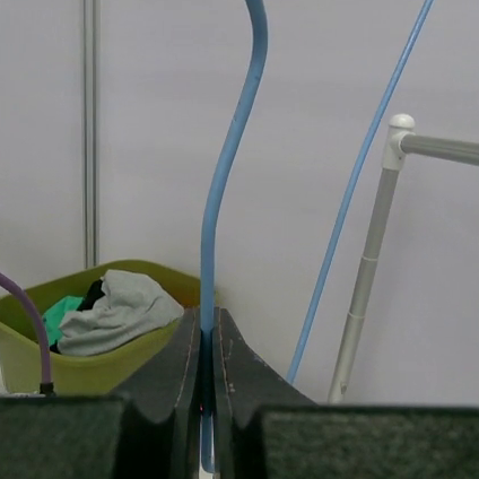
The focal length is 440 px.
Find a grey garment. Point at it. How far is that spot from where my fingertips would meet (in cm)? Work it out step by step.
Where the fingertips would meet: pixel (206, 321), depth ~ 14.9 cm
Grey garment: pixel (137, 307), depth ~ 70.8 cm
Forward = object depth - fingertip depth = 70.8 - 14.9 = 55.9 cm
Right of the fingertips ~ -11.6 cm
Down from the fingertips ~ 4.5 cm
Straight-line distance = sqrt(forward**2 + right**2 + down**2) = sqrt(55.9**2 + (-11.6)**2 + 4.5**2) = 57.3 cm
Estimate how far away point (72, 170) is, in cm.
102.3
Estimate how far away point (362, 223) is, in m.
0.711
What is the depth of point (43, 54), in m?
0.889
